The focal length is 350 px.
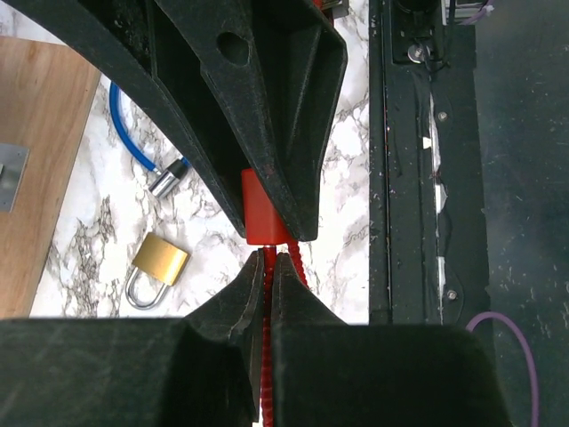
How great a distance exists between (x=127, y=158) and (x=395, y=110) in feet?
1.298

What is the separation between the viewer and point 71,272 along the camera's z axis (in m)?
0.499

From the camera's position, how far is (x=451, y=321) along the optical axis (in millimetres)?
441

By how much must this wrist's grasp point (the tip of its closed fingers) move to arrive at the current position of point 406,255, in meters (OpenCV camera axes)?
(0.165, 0.032, 0.312)

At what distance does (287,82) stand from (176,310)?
424mm

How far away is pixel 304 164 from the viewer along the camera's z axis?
0.133 meters

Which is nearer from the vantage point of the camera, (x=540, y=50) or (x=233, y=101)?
(x=233, y=101)

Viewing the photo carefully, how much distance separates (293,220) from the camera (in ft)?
0.435

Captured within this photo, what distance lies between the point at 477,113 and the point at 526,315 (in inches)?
10.73

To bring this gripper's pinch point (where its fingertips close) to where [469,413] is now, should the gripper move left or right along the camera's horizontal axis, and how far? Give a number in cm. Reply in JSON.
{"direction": "right", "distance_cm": 2.1}

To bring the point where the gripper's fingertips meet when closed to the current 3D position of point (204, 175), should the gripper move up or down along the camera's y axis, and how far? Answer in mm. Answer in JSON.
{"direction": "up", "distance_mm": 35}

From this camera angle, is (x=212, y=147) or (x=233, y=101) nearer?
(x=233, y=101)

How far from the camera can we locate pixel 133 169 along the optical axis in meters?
0.512

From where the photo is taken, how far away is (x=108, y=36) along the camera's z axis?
94 mm

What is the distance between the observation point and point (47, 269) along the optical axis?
0.504 meters

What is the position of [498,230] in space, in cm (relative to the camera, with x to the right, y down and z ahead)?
(27.7, 1.7, 45.2)

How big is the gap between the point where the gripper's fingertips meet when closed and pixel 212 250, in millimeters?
351

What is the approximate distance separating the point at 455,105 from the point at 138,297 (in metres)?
0.517

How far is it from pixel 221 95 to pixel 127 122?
0.487 m

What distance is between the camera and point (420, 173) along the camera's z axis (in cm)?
47.3

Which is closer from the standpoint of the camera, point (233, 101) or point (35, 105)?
point (233, 101)

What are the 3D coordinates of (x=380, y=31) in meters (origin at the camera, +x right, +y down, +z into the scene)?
(0.136, -0.273, 0.506)

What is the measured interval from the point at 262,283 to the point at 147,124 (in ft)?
1.594

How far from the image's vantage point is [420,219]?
1.527 ft

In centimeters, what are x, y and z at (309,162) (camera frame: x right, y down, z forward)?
(0.9, -2.2, 13.6)

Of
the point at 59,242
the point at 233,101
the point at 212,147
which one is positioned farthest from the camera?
the point at 59,242

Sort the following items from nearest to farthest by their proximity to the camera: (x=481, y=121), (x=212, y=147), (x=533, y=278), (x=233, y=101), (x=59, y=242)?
(x=233, y=101) < (x=212, y=147) < (x=533, y=278) < (x=481, y=121) < (x=59, y=242)
